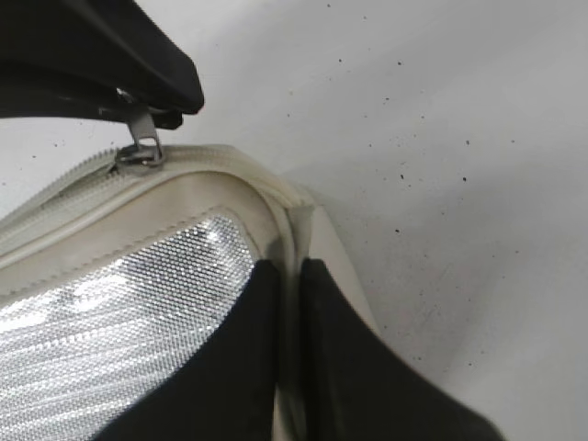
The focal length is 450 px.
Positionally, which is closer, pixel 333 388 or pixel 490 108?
pixel 333 388

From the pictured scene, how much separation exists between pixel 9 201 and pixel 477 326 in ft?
0.92

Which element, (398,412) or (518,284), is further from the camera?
(518,284)

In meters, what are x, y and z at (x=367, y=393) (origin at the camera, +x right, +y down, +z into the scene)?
(0.010, 0.027, 0.065)

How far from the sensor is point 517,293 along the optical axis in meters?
0.22

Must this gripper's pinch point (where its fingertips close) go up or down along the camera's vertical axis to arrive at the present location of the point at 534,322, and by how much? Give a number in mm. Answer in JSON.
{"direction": "down", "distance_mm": 32}

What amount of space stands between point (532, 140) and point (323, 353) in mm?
194

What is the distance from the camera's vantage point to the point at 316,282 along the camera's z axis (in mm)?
103

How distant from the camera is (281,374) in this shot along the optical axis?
103 millimetres

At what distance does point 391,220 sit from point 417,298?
42 mm

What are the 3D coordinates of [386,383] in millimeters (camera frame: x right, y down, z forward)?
(13, 27, 68)

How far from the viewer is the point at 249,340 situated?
8.1cm

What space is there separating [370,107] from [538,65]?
0.275 feet

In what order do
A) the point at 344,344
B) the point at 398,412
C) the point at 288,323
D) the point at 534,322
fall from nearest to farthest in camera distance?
the point at 398,412
the point at 344,344
the point at 288,323
the point at 534,322

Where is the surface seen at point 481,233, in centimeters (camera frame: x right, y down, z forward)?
(9.3, 1.5, 22.7)

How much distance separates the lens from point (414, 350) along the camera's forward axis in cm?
23.1

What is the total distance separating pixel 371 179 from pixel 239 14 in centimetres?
12.2

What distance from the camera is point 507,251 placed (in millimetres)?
224

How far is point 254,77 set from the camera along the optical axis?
0.26 metres

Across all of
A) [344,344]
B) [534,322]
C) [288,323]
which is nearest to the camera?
[344,344]

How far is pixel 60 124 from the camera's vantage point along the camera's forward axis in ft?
0.92

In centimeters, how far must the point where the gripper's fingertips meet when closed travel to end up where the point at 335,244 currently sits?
11.9

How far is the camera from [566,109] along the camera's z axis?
22.2cm

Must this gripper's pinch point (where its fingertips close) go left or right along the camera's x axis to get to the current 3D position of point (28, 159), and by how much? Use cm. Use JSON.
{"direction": "left", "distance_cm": 16.4}

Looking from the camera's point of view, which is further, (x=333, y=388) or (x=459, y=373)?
(x=459, y=373)

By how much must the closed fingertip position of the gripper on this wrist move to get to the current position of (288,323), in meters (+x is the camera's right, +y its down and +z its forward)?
(-0.001, 0.003, -0.015)
